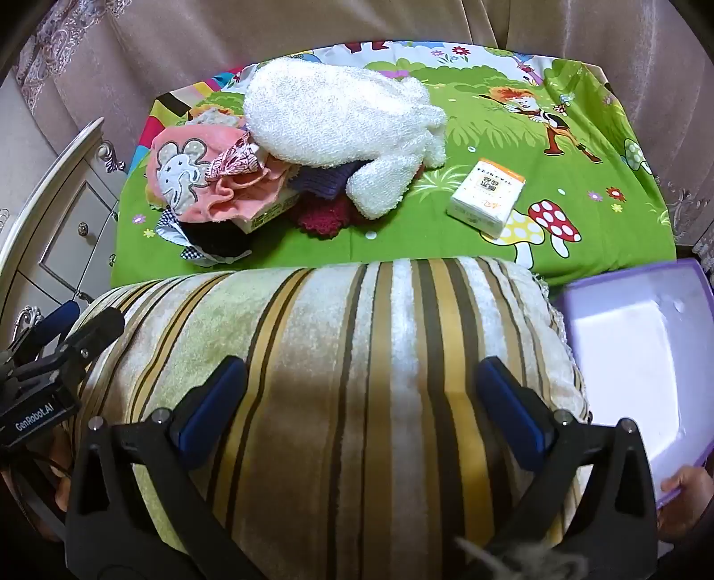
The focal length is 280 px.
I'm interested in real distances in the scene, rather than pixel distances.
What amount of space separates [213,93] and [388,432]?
0.71 metres

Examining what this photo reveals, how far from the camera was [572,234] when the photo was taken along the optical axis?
0.21 m

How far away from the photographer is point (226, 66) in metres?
0.51

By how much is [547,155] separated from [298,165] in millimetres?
313

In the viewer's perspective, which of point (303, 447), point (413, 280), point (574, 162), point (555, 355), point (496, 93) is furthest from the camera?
point (496, 93)

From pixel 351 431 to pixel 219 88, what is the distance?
0.76 meters

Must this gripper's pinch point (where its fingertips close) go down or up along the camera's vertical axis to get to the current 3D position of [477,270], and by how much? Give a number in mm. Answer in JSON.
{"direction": "up", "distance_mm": 41}

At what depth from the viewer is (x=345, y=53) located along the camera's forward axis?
50.7 centimetres

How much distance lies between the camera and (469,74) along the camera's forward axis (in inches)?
17.32

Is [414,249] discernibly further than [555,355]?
Yes

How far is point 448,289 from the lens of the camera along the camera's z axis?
0.442 feet

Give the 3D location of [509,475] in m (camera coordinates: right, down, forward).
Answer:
(0.050, 0.067, 0.065)

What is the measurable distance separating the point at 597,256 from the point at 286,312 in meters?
0.28

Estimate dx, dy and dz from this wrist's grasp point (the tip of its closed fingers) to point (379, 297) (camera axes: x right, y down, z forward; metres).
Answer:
(0.008, -0.027, 0.003)

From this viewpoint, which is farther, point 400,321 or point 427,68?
point 427,68

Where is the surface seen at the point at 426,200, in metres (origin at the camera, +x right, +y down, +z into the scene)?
(0.063, -0.075, 0.254)

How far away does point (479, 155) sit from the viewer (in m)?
0.28

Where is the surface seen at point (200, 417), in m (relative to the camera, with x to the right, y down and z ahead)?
(-0.051, 0.045, 0.068)

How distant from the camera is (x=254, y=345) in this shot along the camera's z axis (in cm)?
11.9

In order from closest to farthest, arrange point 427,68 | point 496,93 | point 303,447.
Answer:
point 303,447, point 496,93, point 427,68

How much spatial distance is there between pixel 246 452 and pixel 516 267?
7.32 inches

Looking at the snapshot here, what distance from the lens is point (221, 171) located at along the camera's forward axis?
0.16 metres

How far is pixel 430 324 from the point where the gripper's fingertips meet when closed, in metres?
0.04

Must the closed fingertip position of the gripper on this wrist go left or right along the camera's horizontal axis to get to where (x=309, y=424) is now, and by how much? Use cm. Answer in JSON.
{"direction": "left", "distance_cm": 2.0}

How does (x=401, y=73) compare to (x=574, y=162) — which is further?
(x=401, y=73)

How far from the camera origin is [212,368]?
0.364 ft
